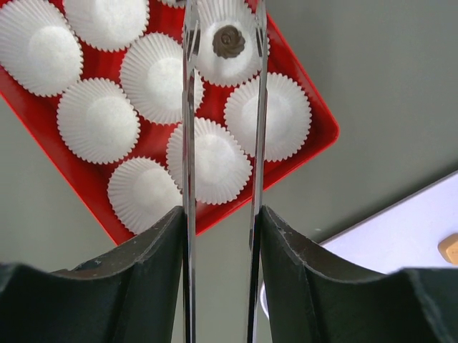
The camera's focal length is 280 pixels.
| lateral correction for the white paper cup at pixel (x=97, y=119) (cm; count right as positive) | -11 |
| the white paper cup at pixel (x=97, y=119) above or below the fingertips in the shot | above |
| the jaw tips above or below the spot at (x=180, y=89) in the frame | below |
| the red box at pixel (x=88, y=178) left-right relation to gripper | left |
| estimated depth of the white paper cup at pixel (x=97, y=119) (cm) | 25 |
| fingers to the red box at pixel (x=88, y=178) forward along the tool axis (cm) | 7 |
